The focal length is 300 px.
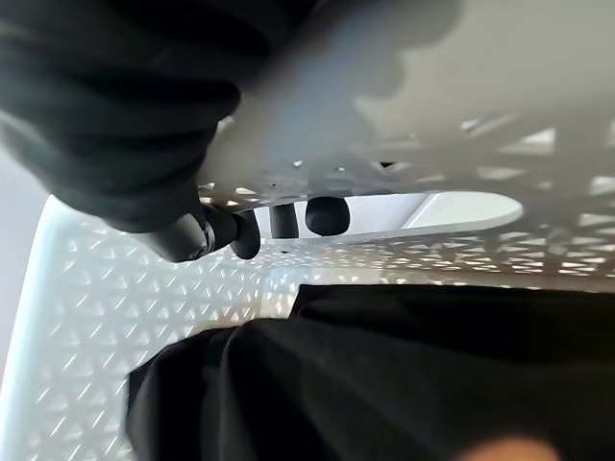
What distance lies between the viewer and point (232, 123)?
0.072 metres

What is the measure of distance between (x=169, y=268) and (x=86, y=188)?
0.127 meters

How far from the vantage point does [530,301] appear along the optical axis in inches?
5.61

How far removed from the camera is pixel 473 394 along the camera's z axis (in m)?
0.095

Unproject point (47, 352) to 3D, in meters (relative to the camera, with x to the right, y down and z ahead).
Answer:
(-0.108, 0.048, 0.133)

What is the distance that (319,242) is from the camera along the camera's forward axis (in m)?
0.157

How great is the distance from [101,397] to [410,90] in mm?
184

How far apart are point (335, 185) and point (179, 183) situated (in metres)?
0.045

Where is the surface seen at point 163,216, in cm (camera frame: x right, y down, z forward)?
(-3.3, -0.7, 7.8)

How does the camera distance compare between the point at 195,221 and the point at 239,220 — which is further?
the point at 239,220

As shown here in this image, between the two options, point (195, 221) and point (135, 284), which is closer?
point (195, 221)

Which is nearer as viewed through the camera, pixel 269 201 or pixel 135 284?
pixel 269 201

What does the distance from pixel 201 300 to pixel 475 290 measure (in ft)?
0.534

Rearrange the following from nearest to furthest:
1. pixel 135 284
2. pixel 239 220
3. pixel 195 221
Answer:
1. pixel 195 221
2. pixel 239 220
3. pixel 135 284

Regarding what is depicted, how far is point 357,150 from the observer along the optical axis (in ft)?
0.232

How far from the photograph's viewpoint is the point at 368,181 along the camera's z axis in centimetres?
8.4

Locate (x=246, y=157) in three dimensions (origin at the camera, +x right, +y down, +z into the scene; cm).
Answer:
(-1.3, -2.4, 8.4)

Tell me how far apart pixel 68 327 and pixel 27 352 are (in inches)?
0.68

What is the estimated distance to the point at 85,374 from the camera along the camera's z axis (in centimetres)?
14.6

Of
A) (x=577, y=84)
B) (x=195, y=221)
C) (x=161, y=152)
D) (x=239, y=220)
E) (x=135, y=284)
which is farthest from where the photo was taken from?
(x=135, y=284)

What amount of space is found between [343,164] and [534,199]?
0.150 ft

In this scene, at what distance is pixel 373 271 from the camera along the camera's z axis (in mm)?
193

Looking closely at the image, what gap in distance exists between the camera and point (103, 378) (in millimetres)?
153
